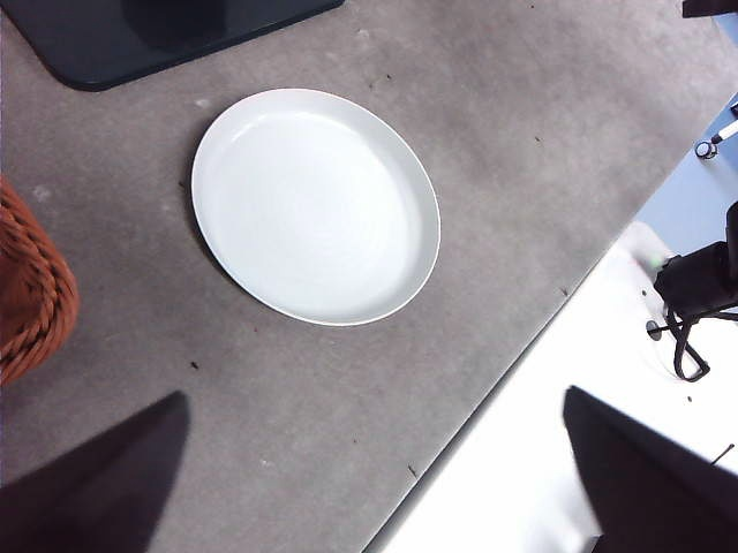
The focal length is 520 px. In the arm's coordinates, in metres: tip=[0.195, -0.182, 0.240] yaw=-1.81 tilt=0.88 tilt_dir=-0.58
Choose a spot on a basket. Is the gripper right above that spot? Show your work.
Basket: at (39, 298)
Going straight down, the gripper lands at: (240, 484)
Gap right in the image: about -0.110 m
Gap up in the image: about 0.071 m
Image right, in the arm's axes = (cos(yaw), sin(yaw)) = (cos(-1.81), sin(-1.81)) = (-0.237, -0.972)
Image up, in the arm's axes = (-sin(yaw), cos(yaw)) = (0.972, -0.237)
Move = gap right * image right + gap up * image up = -0.110 * (-0.237, -0.972) + 0.071 * (0.972, -0.237) = (0.095, 0.090) m
New position = tip + move = (0.195, -0.182) + (0.095, 0.090) = (0.290, -0.092) m
Length of the move = sqrt(0.095^2 + 0.090^2) = 0.131 m
Lined up (within 0.02 m)? 0.131 >= 0.02, so no
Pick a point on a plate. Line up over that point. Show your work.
Plate: at (314, 201)
Going straight down, the gripper lands at: (240, 484)
Gap right in the image: about 0.030 m
Gap up in the image: about 0.196 m
Image right, in the arm's axes = (cos(yaw), sin(yaw)) = (cos(-1.81), sin(-1.81)) = (-0.237, -0.972)
Image up, in the arm's axes = (-sin(yaw), cos(yaw)) = (0.972, -0.237)
Move = gap right * image right + gap up * image up = 0.030 * (-0.237, -0.972) + 0.196 * (0.972, -0.237) = (0.183, -0.076) m
New position = tip + move = (0.195, -0.182) + (0.183, -0.076) = (0.378, -0.258) m
Length of the move = sqrt(0.183^2 + (-0.076)^2) = 0.198 m
Lined up already (within 0.02 m)? 0.198 >= 0.02, so no
